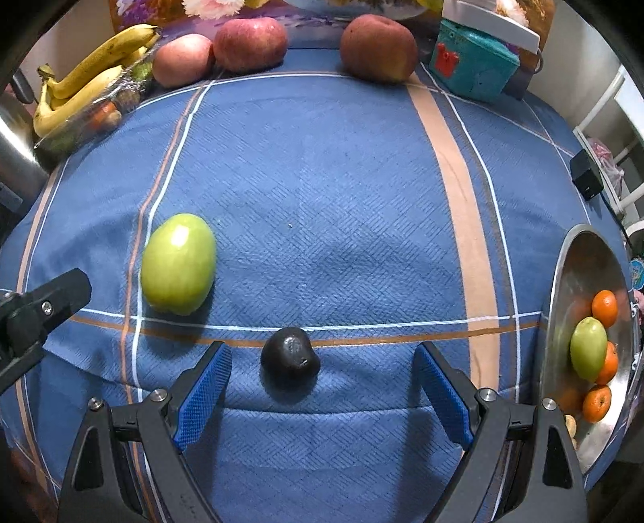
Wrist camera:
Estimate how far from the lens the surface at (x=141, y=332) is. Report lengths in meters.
It's roughly 0.114 meters from the lens.

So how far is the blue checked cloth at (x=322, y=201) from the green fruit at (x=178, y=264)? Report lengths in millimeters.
Just about 84 millimeters.

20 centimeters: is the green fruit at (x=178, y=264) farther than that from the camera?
No.

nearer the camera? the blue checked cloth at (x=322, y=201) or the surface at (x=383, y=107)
The blue checked cloth at (x=322, y=201) is nearer.

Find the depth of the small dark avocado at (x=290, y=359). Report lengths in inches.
It's 3.9 inches away.

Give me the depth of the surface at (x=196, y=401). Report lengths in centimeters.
7.2 centimeters or so.

